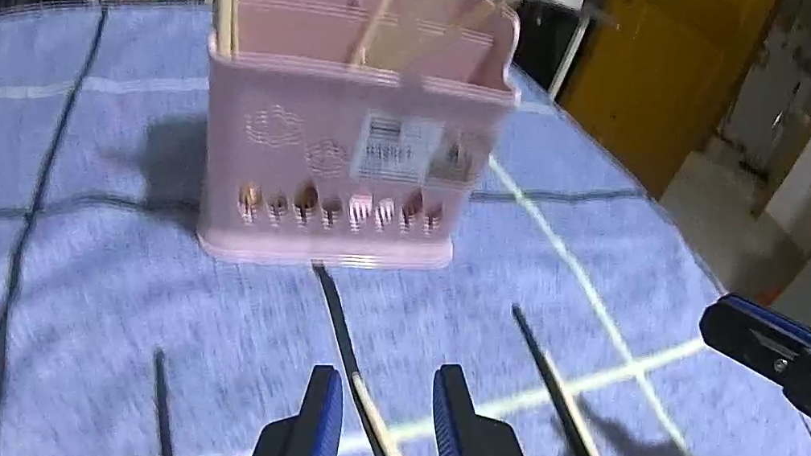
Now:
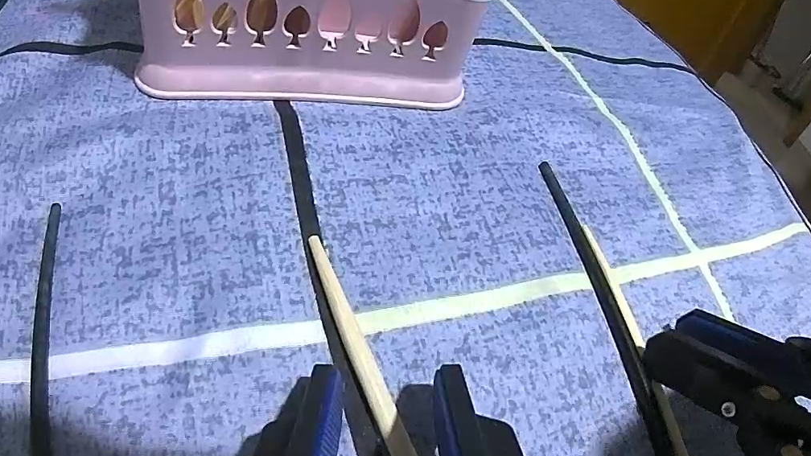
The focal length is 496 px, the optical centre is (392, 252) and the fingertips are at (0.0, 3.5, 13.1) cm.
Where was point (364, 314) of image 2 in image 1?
[394, 429]
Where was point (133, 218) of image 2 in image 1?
[224, 363]
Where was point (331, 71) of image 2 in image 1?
[355, 242]
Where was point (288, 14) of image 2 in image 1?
[325, 201]
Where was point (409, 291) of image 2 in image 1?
[421, 412]
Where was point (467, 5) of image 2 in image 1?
[458, 192]
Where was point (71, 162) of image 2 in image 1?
[166, 314]
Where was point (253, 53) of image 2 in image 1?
[298, 230]
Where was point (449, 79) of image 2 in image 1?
[442, 243]
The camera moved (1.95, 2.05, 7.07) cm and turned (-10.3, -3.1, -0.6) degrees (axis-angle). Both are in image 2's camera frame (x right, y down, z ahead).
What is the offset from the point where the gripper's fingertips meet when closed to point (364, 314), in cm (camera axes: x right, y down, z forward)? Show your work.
In image 1: (394, 429)
Lens distortion: small
With the camera's turn undone = (394, 429) rotated by (10.3, 3.1, 0.6) degrees = (419, 334)
Parallax in x = 419 − 364 = 55 px
Pixels from centre = 419 − 392 = 27 px
Depth = (focal length × move right − pixels from centre × move ahead) / parallax = (496 × 1.95 − 27 × 7.07) / 55 = (967.2 − 190.89) / 55 = 776.31 / 55 = 14.1 cm
Right of the camera = (x − centre x) × depth / focal length = (364 − 392) × 14.1 / 496 = -0.8 cm
Down from the camera = (y − centre y) × depth / focal length = (314 − 252) × 14.1 / 496 = 1.8 cm
Offset = (right, down, depth) − fingertips = (-0.8, 1.8, 14.1) − (0.0, 3.5, 13.1) = (-0.8, -1.7, 1.0) cm
Would closing now pinch that exact spot? maybe
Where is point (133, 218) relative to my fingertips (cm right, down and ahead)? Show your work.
In image 1: (224, 363)
Lens distortion: too large to triangulate
Depth by eye ≈ 14.1 cm
Right of the camera ≈ -8.1 cm
Down from the camera ≈ -1.1 cm
Offset = (right, down, depth) − fingertips = (-8.1, -1.1, 14.1) − (0.0, 3.5, 13.1) = (-8.1, -4.6, 1.0) cm
Would closing now pinch that exact spot? no
